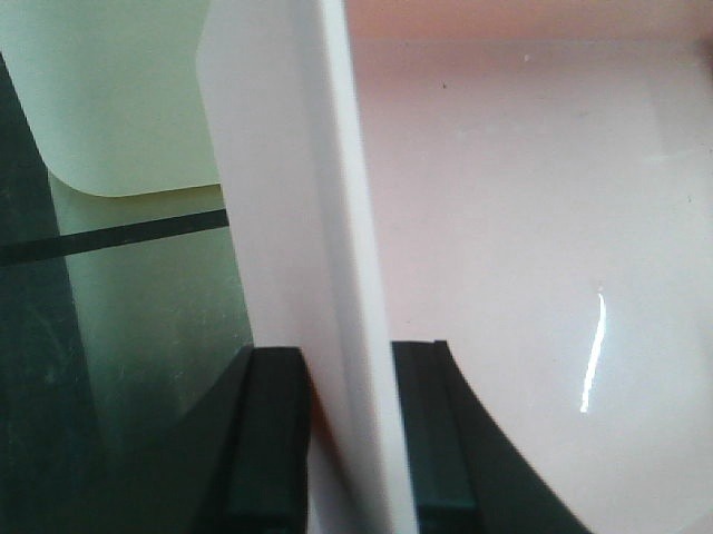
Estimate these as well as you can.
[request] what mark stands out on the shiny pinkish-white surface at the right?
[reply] a bright white streak of glare
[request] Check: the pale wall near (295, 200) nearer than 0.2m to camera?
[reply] Yes.
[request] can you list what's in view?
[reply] black gripper fingers, a white panel, a pale green rounded panel, a dark surface with a black strip
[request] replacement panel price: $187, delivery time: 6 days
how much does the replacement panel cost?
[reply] $187
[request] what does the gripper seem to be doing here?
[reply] gripping the edge of a white panel
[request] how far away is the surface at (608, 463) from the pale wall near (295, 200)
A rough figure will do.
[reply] 0.19m.
